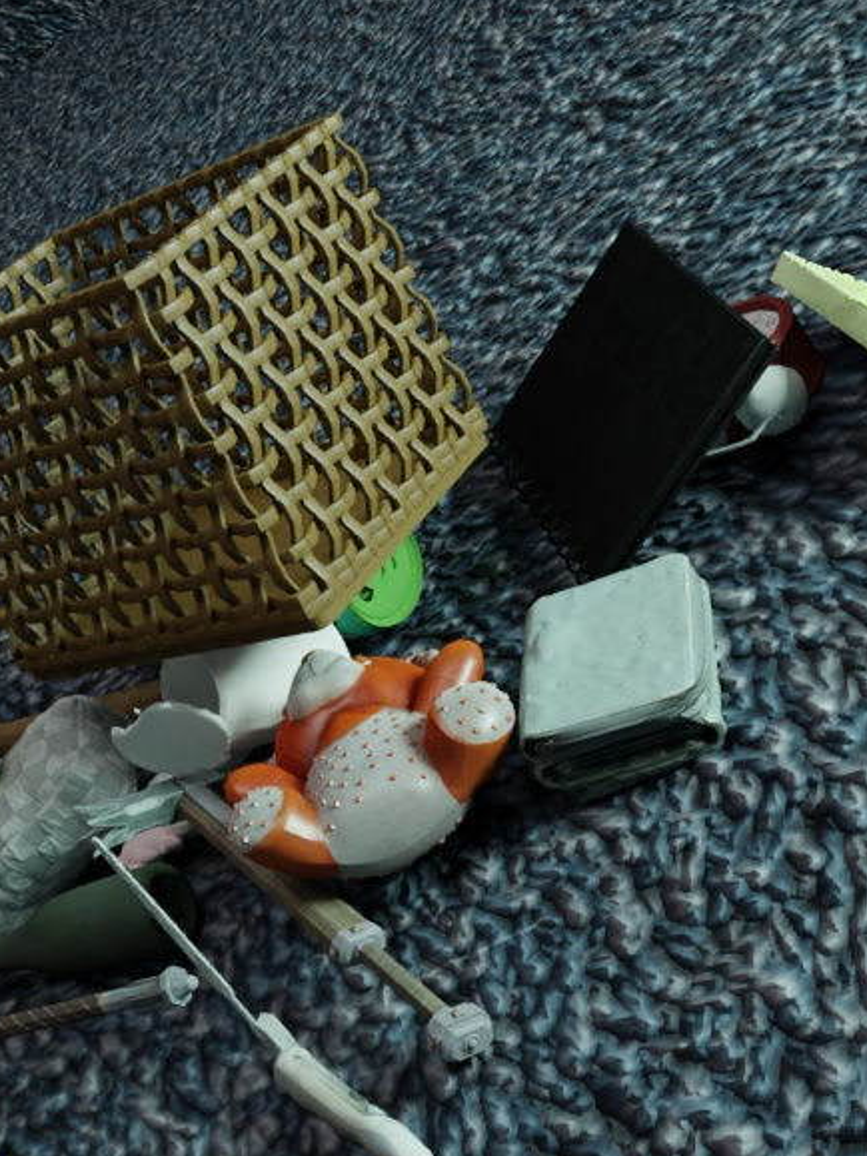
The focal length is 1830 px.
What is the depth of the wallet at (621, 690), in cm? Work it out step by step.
Edge pixels: (622, 569), (621, 788)
True size across the line of sight: about 11.4 cm
Size in pixels = sqrt((622 - 621)^2 + (788 - 569)^2) = 219 px
Distance from the camera = focal length * true size / size in pixels = 1830 * 11.4 / 219 = 95.3 cm
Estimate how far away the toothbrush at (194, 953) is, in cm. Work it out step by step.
Edge pixels: (89, 840), (291, 1050)
True size across the line of sight: about 14.3 cm
Size in pixels = sqrt((291 - 89)^2 + (1050 - 840)^2) = 291 px
Distance from the camera = focal length * true size / size in pixels = 1830 * 14.3 / 291 = 89.9 cm
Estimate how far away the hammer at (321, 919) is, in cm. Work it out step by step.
Edge pixels: (181, 787), (485, 1053)
True size across the line of sight: about 21.7 cm
Size in pixels = sqrt((485 - 181)^2 + (1053 - 787)^2) = 404 px
Distance from the camera = focal length * true size / size in pixels = 1830 * 21.7 / 404 = 98.3 cm
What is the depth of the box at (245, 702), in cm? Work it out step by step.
Edge pixels: (123, 757), (335, 628)
True size across the line of sight: about 14.8 cm
Size in pixels = sqrt((335 - 123)^2 + (757 - 628)^2) = 248 px
Distance from the camera = focal length * true size / size in pixels = 1830 * 14.8 / 248 = 109.2 cm
